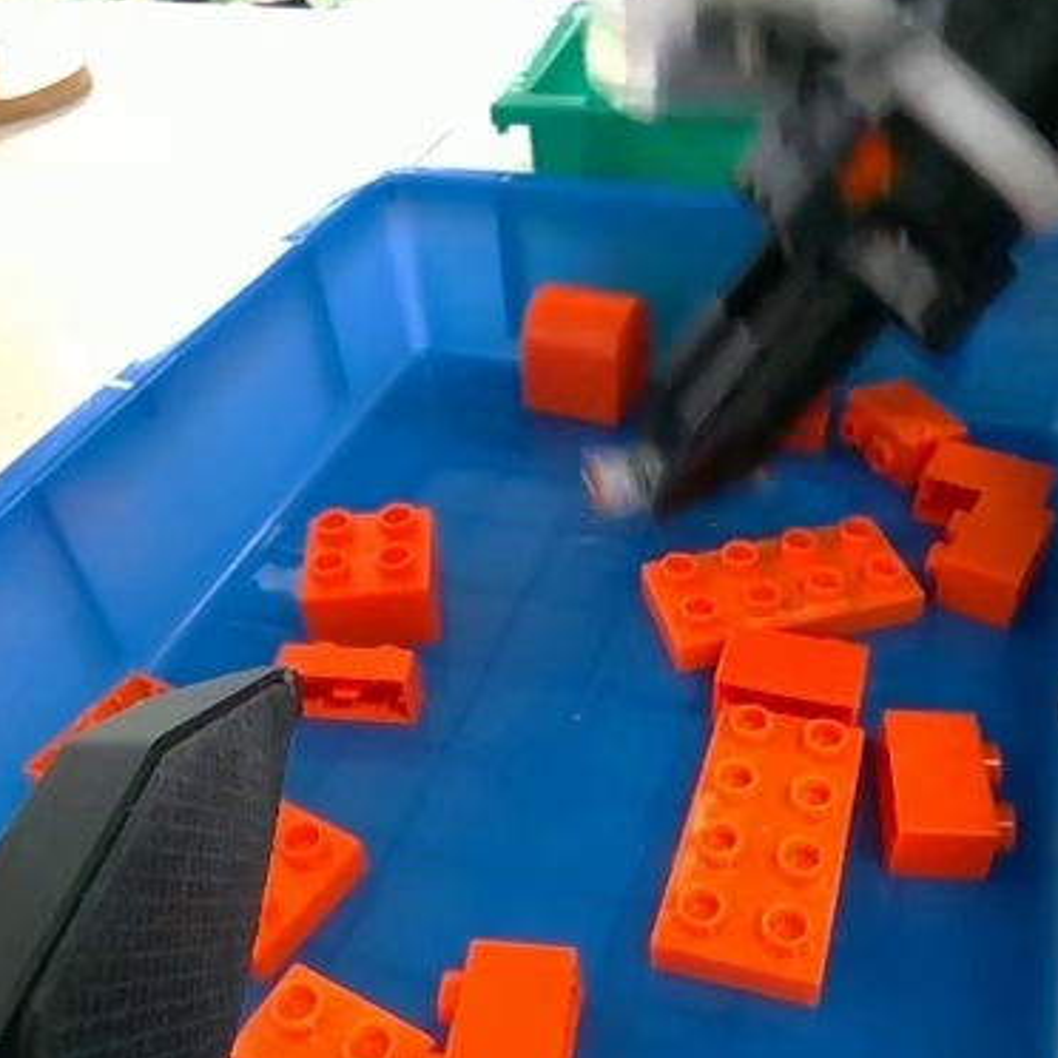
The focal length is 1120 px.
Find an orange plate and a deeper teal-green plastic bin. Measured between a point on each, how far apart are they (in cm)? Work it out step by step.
Orange plate: at (760, 860), depth ≈ 21.3 cm
Deeper teal-green plastic bin: at (584, 135), depth ≈ 34.6 cm
Offset in the image plane ≈ 20.0 cm
Depth offset = 34.6 - 21.3 = 13.3 cm
Straight-line distance = sqrt(offset in the image plane^2 + depth offset^2) = sqrt(20.0^2 + 13.3^2) = 24.0 cm
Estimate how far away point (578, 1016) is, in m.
0.201
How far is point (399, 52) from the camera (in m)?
0.646
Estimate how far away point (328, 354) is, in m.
0.327
